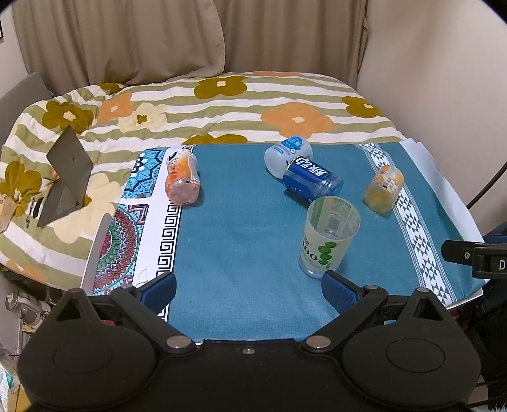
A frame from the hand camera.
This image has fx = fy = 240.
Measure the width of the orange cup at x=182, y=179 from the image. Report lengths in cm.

5.4 centimetres

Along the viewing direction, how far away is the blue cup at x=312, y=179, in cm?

35.3 centimetres

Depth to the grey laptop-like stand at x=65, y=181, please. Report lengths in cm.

55.2 centimetres

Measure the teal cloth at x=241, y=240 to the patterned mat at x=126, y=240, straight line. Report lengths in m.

0.192 metres

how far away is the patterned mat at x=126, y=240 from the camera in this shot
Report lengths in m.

0.356 metres

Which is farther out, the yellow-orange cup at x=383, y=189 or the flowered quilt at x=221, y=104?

the flowered quilt

